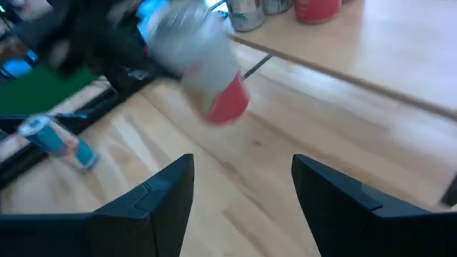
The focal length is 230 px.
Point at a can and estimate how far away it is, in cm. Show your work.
Pixel: (40, 128)
Edges: (50, 154), (67, 131)
Apparent size = √((67 − 50)² + (154 − 131)²) = 29 px
True size ≈ 5.1 cm
Distance from the camera = focal length × true size / apparent size = 230 × 5.1 / 29 = 40.4 cm
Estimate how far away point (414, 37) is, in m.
0.273
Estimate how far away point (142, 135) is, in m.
0.509
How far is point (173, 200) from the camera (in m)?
0.074
